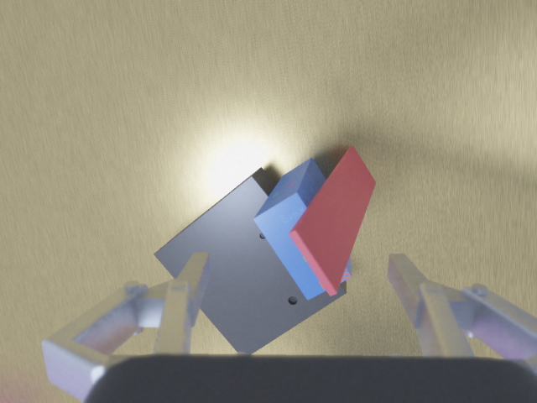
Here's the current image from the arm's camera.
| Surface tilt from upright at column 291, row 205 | 90° |
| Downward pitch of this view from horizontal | 73° |
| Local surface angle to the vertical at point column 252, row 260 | 90° |
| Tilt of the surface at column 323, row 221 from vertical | 13° |
